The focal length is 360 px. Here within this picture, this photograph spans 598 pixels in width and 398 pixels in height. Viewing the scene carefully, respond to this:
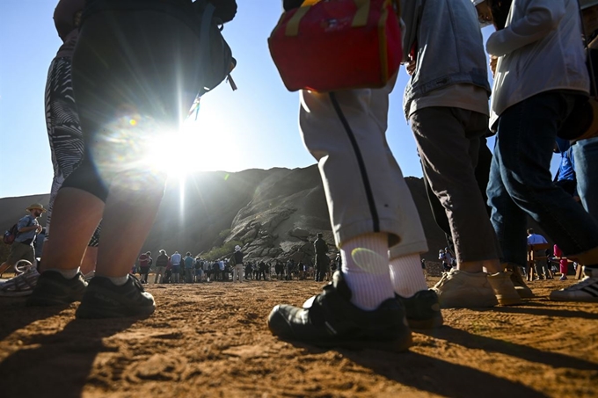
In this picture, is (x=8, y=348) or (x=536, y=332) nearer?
(x=8, y=348)

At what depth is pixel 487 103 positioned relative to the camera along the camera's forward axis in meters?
1.93

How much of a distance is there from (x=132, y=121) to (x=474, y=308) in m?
1.74

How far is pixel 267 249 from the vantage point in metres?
30.0

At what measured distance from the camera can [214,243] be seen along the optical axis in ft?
157

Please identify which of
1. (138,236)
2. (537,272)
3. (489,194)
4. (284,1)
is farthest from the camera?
(537,272)

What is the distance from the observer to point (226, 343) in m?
0.88

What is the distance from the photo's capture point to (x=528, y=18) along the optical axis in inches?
69.2

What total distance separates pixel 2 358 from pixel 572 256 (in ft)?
6.69

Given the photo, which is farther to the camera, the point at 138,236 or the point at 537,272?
the point at 537,272

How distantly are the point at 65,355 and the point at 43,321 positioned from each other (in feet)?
1.76

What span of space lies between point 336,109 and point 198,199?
218 feet

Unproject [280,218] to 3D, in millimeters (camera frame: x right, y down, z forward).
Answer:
(-1960, 2103, 38750)

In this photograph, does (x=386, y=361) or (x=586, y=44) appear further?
(x=586, y=44)

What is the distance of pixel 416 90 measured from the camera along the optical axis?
1.91m

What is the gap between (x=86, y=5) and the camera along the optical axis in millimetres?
1532

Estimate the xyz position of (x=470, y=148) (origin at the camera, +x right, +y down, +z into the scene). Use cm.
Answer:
(99, -29, 206)

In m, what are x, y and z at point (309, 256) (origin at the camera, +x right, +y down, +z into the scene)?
(0.85, 4.44, 27.69)

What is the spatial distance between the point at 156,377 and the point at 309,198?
4616 cm

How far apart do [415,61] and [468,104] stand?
16.7 inches

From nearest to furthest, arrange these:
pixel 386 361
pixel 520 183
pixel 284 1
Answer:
pixel 386 361
pixel 284 1
pixel 520 183

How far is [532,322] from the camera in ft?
3.89

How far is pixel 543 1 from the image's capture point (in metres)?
1.76
